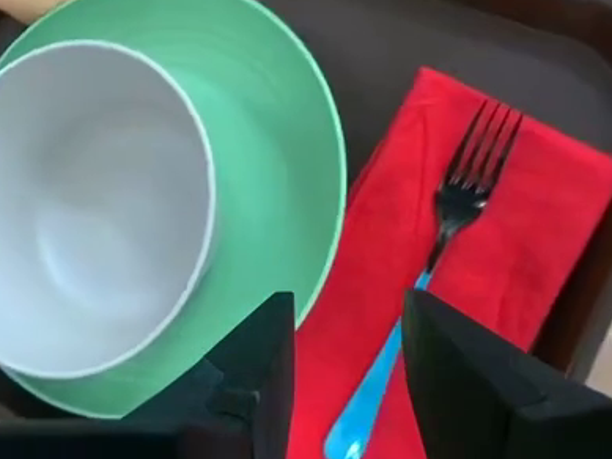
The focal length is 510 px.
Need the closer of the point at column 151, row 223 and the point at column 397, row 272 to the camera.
the point at column 397, row 272

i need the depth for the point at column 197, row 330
302 millimeters

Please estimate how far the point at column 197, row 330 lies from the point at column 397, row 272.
122 millimeters

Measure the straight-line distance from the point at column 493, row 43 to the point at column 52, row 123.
264 millimeters

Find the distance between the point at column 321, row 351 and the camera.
278 millimeters

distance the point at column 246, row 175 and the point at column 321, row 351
113 millimeters

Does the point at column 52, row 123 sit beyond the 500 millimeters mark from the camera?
nope

